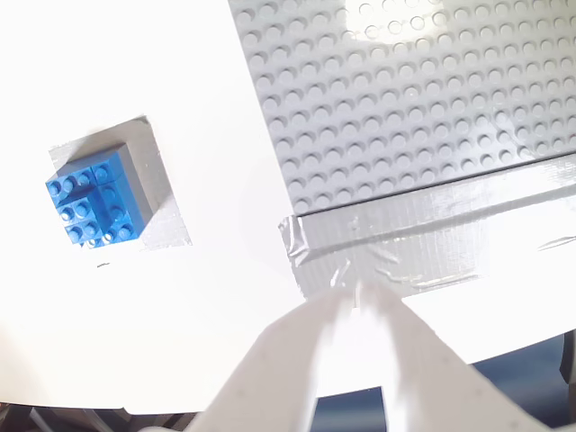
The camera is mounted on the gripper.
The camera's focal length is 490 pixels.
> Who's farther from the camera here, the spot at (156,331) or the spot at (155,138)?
spot at (156,331)
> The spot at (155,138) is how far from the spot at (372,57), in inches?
3.7
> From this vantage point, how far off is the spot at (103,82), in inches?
7.2
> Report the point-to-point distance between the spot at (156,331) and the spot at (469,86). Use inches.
7.5
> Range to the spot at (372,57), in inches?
6.9
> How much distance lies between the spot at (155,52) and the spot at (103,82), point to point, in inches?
1.1
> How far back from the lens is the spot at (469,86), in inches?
6.9
